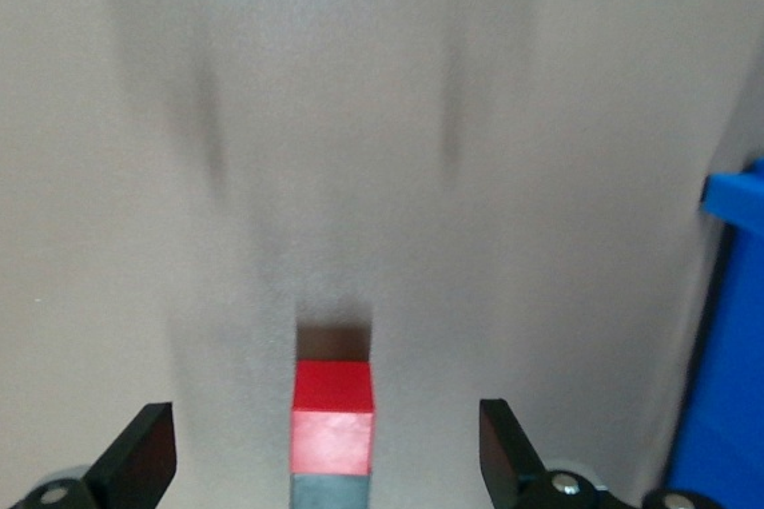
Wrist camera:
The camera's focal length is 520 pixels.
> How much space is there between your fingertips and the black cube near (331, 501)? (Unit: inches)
3.4 inches
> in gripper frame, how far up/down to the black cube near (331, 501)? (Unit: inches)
Down by 2.7 inches
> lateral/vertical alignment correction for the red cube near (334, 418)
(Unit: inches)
Right by 0.0 inches; down by 1.0 inches
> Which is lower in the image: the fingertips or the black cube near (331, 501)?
The black cube near (331, 501)
